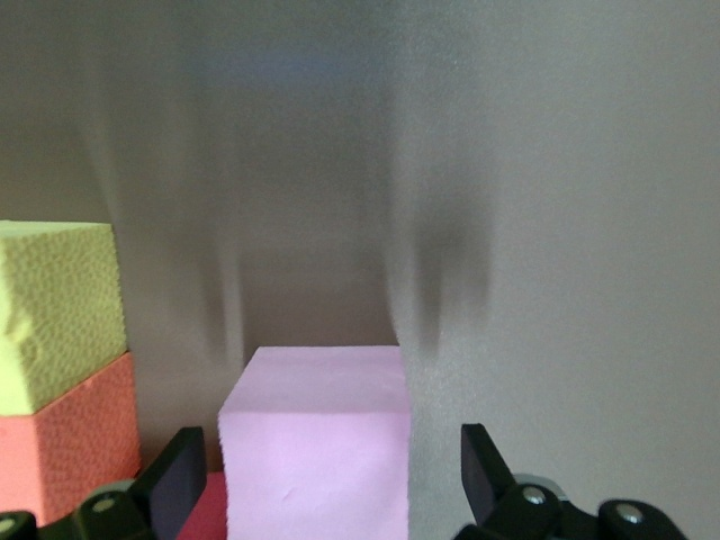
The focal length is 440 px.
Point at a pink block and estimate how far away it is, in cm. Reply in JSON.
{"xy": [316, 416], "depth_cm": 13.2}
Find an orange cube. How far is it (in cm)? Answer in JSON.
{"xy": [69, 449], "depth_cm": 15.8}
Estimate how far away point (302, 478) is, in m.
0.136
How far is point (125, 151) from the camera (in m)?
0.181
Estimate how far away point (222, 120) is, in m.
0.178
